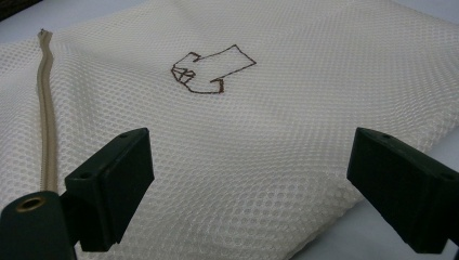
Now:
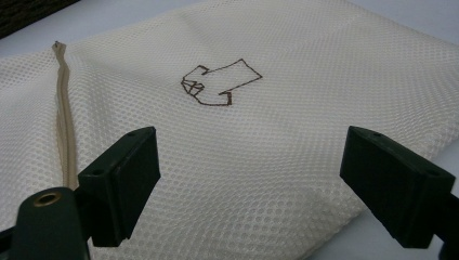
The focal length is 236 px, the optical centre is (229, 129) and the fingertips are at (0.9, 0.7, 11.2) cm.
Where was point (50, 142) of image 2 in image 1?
[33, 134]
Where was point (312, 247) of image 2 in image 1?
[304, 240]
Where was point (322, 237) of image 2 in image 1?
[314, 230]
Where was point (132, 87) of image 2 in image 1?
[119, 75]
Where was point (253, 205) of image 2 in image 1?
[242, 197]
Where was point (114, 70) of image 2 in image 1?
[101, 58]
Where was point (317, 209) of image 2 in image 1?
[310, 201]
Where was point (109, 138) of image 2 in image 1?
[93, 129]
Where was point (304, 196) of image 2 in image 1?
[296, 187]
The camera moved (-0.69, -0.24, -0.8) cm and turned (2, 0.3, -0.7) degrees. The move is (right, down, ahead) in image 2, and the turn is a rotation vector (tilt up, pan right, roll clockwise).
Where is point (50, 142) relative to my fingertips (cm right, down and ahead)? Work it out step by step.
In image 1: (33, 134)
Lens distortion: small
With the camera's turn undone = (33, 134) rotated by (-2, -0.3, 0.7) degrees = (31, 140)
Disparity in x = 31 − 50 = -19 px
Pixels from centre = 31 − 229 = -198 px
Depth = (focal length × move right − pixels from centre × move ahead) / disparity = (236 × (-0.69) − (-198) × (-0.8)) / (-19) = (-162.84 − 158.4) / (-19) = -321.24 / (-19) = 16.9 cm
Right of the camera = (x − centre x) × depth / focal length = (50 − 229) × 16.9 / 236 = -12.8 cm
Down from the camera = (y − centre y) × depth / focal length = (142 − 129) × 16.9 / 236 = 0.9 cm
From the fingertips = (right, down, depth) − fingertips = (-12.8, 0.9, 16.9) − (0.9, 0.7, 11.2) = (-13.7, 0.2, 5.7) cm
Between the fingers? no
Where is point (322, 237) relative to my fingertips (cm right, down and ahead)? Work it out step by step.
In image 1: (314, 230)
Lens distortion: small
With the camera's turn undone = (314, 230) rotated by (-2, -0.3, 0.7) degrees = (313, 241)
Disparity in x = 313 − 322 = -9 px, too small to triangulate
Depth ≈ 12.0 cm
Right of the camera = (x − centre x) × depth / focal length = (322 − 229) × 12.0 / 236 = 4.7 cm
Down from the camera = (y − centre y) × depth / focal length = (237 − 129) × 12.0 / 236 = 5.5 cm
From the fingertips = (right, down, depth) − fingertips = (4.7, 5.5, 12.0) − (0.9, 0.7, 11.2) = (3.8, 4.8, 0.8) cm
Between the fingers? no
